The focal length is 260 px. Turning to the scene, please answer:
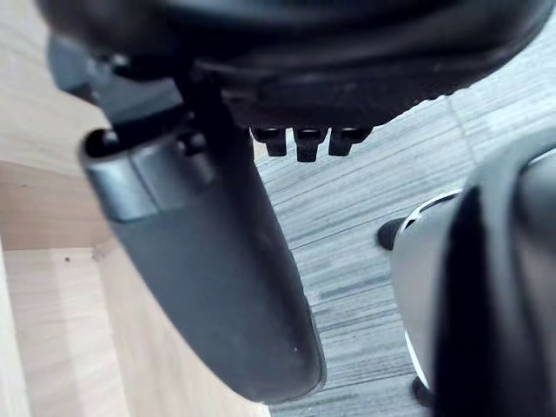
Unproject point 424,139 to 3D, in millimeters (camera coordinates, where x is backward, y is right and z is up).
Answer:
(-561, 299, 154)

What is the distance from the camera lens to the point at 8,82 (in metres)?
0.24

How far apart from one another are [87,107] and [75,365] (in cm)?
60.9

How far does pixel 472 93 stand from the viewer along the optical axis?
0.54 meters

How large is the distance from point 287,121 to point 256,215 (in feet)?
0.09

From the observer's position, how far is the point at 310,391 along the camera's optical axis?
86mm

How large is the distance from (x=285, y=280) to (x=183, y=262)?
0.03 m

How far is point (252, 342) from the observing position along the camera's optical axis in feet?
0.23

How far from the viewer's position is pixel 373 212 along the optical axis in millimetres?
587

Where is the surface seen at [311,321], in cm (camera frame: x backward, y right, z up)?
(-8.3, 0.9, -3.5)

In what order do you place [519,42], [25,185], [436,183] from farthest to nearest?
[436,183] → [25,185] → [519,42]

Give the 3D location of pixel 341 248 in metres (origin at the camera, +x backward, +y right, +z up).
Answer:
(-0.606, 0.134, -0.083)

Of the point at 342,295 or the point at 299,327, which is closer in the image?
the point at 299,327

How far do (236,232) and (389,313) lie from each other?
600 millimetres

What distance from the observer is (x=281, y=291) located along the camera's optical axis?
0.225 feet

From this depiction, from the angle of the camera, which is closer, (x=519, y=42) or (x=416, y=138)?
(x=519, y=42)

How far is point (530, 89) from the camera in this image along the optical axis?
504 millimetres

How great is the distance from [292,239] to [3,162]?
1.670 ft

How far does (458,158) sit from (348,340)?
45.0 centimetres

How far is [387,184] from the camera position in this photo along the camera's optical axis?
0.58 m

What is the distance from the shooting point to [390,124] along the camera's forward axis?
0.59 m

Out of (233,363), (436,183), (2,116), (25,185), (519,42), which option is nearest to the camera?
(519,42)

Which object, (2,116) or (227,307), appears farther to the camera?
(2,116)
